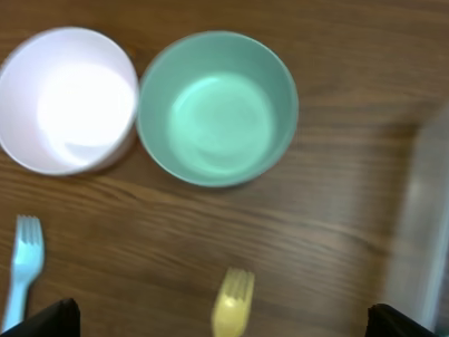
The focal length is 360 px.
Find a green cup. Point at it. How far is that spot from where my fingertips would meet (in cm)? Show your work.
Where the fingertips would meet: pixel (222, 317), depth ~ 9.5 cm
Green cup: pixel (218, 105), depth ~ 31.5 cm
Ahead = object depth - fingertip depth = 31.5 - 9.5 = 22.0 cm
Right of the fingertips ~ -0.6 cm
Down from the fingertips ~ -10.6 cm
Straight-line distance = sqrt(ahead**2 + right**2 + down**2) = sqrt(22.0**2 + (-0.6)**2 + (-10.6)**2) = 24.4 cm
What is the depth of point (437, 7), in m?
0.32
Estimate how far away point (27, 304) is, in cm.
30.5
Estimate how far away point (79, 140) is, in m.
0.32
